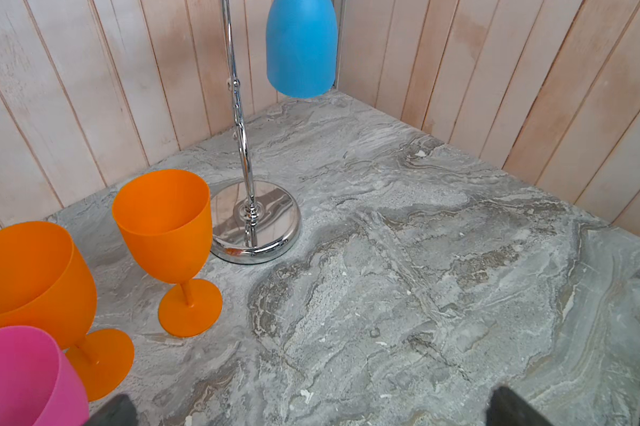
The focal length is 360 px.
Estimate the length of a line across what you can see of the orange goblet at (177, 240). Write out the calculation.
Real span ≈ 18.4 cm
Edge pixels: (148, 173), (214, 322)
Span in pixels = √((214 - 148)² + (322 - 173)²) = 163 px
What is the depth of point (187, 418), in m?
0.355
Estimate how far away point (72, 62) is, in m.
0.498
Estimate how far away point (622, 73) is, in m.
0.548
